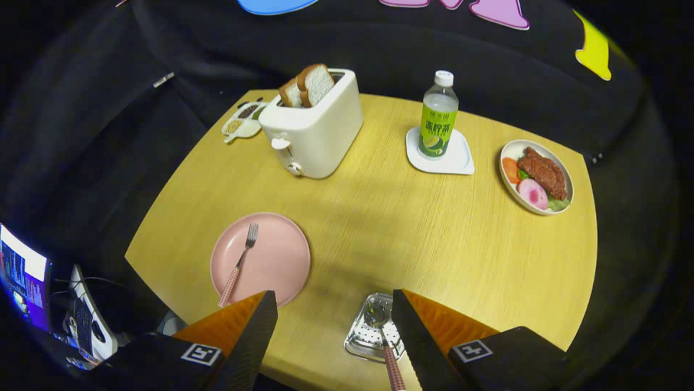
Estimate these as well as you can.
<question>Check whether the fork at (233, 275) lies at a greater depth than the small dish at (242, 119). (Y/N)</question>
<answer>N</answer>
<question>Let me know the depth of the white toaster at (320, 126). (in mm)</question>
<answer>Around 364 mm</answer>
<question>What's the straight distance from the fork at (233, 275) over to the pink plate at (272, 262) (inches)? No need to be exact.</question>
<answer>Around 3 in</answer>
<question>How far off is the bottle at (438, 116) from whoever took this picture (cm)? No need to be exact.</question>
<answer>Around 35 cm</answer>
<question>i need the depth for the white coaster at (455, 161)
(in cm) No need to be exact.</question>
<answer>Around 45 cm</answer>
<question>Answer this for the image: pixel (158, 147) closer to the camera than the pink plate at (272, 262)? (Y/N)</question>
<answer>N</answer>
